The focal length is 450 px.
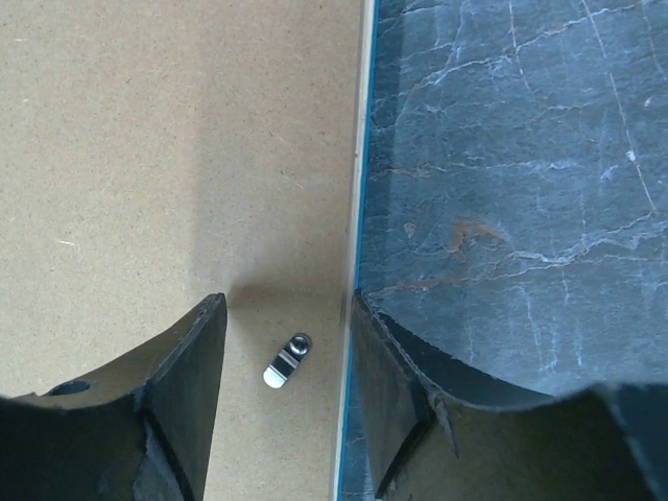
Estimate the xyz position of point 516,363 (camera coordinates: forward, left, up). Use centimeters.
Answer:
(16.7, -6.4, -4.1)

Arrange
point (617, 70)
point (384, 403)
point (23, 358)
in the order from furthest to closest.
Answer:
point (23, 358), point (617, 70), point (384, 403)

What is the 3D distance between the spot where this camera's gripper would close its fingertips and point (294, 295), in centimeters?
1.6

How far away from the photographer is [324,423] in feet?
0.561

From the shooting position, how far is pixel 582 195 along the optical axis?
157 millimetres

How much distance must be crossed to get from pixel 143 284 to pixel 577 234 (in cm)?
15.4

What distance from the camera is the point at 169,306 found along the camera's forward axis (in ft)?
0.541

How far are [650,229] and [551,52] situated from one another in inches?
2.59

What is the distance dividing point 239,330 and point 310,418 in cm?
4.3

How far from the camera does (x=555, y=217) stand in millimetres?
159

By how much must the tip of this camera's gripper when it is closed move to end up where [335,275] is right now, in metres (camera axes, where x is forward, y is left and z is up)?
(0.015, -0.016, 0.008)

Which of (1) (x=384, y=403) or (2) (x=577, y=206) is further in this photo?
(2) (x=577, y=206)

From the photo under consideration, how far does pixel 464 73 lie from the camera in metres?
0.156

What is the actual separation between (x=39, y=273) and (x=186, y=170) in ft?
0.241

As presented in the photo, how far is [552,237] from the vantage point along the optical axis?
0.524 ft

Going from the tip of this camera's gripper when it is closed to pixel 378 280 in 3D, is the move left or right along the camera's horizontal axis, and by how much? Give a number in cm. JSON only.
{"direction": "right", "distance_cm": 3.2}

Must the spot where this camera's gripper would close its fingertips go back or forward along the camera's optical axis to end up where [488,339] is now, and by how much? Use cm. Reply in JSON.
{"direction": "forward", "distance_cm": 1.9}

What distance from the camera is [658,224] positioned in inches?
6.11

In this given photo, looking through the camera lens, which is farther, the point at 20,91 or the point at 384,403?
the point at 20,91

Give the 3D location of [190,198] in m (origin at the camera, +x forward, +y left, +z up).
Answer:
(0.160, 0.053, 0.019)

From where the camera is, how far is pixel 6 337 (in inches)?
6.84

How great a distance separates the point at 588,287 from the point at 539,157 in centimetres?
4.7

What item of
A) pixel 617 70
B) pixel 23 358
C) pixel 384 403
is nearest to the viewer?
pixel 384 403

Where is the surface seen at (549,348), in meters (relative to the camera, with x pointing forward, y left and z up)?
(0.165, -0.075, -0.034)

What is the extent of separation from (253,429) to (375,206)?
9.6 centimetres

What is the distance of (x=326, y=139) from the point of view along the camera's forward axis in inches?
6.24

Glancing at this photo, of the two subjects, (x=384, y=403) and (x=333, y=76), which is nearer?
(x=384, y=403)
